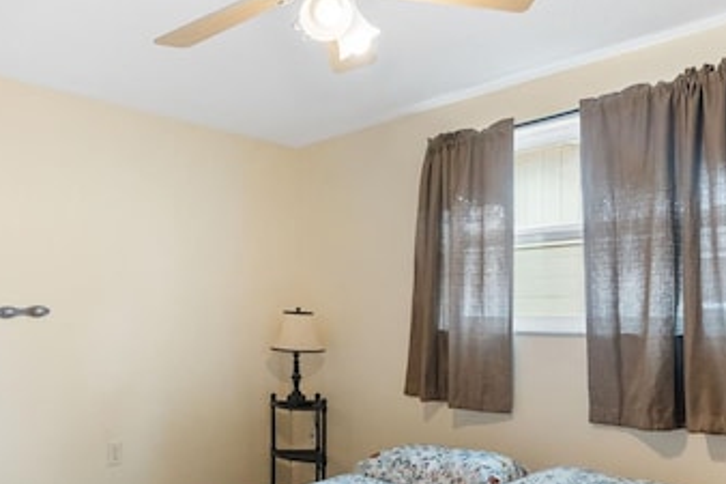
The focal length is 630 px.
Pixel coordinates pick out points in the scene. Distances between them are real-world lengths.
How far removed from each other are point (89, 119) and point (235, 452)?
82.9 inches

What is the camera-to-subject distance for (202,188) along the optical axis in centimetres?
375

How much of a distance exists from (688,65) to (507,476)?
1.79m

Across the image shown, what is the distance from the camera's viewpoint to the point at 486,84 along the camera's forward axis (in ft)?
10.7

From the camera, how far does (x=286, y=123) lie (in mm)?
3802

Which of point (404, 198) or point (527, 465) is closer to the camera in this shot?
point (527, 465)

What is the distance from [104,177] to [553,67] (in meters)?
2.28

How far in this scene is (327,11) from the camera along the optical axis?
1.63 metres

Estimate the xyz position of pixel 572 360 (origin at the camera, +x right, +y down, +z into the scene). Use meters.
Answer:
(0.92, 0.54, 2.87)

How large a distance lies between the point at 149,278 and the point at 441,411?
1.76 meters

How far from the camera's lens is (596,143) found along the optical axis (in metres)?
2.85

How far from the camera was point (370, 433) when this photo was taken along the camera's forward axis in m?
3.60

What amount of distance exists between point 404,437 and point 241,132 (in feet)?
6.81

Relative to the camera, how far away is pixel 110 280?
3254 millimetres

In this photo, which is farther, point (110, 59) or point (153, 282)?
point (153, 282)

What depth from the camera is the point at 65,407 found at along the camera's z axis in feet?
9.81

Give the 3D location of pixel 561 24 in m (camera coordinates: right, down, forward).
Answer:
(0.75, -0.82, 2.65)

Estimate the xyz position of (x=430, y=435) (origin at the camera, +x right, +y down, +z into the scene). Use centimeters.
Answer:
(35, 104, 331)

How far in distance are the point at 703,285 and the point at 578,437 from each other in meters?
0.83

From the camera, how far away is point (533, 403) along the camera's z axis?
2.95m

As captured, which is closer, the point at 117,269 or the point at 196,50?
the point at 196,50
